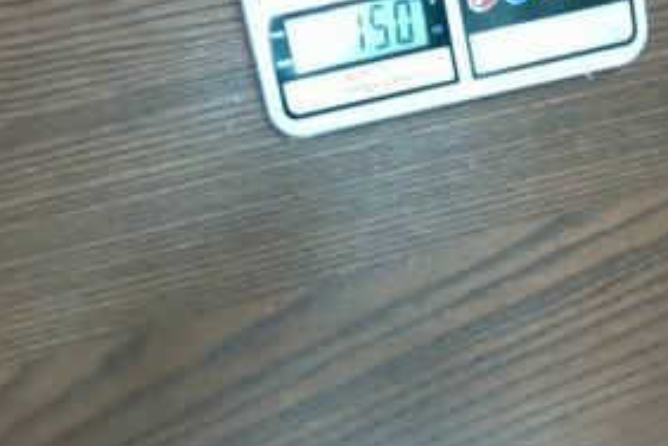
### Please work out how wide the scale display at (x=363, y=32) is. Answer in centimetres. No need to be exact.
2 centimetres

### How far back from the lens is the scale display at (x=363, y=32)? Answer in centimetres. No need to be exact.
29 centimetres

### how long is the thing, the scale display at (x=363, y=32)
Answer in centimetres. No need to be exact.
5 centimetres

